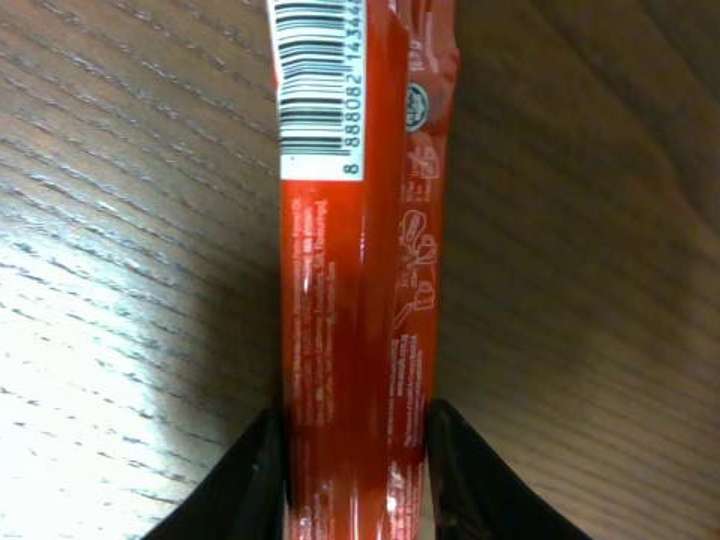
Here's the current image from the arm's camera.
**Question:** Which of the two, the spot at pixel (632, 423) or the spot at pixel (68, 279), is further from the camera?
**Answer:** The spot at pixel (632, 423)

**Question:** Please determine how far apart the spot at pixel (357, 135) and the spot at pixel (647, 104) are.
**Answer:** 0.066 metres

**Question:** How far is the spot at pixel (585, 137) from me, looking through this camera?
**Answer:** 0.098 metres

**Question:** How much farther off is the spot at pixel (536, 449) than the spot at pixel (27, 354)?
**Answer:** 0.029 metres

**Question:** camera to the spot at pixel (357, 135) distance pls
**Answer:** 0.072 metres

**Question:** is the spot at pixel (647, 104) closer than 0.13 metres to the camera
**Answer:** Yes

